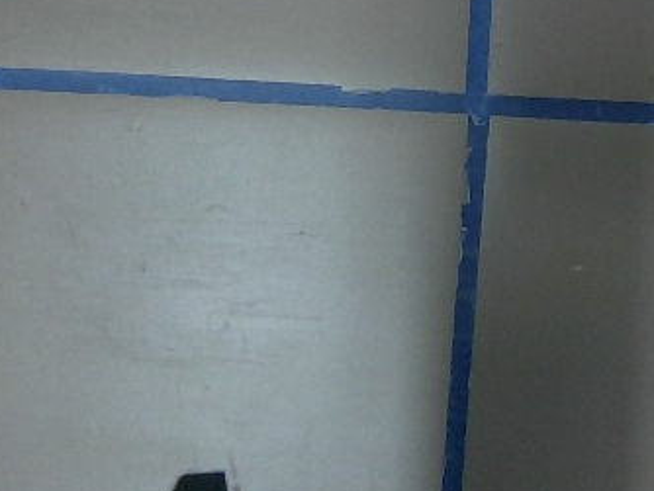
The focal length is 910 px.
> What's the depth to the point at <425, 22>? I need it in inches. Digits only.
15.9
> What's the spatial distance between the point at <535, 286> and the point at <423, 267>? I need it in inches. Digits only.
2.1
> Estimate depth: the point at <486, 462>. I need it in inches. Digits only.
17.3
> From where this photo was taken, how far away is the point at <373, 163>? I need it in inches. Digits only.
16.5
> What is the direct line distance between the point at <425, 22> and the point at <373, 163>? I need it in inches. Digits only.
2.7
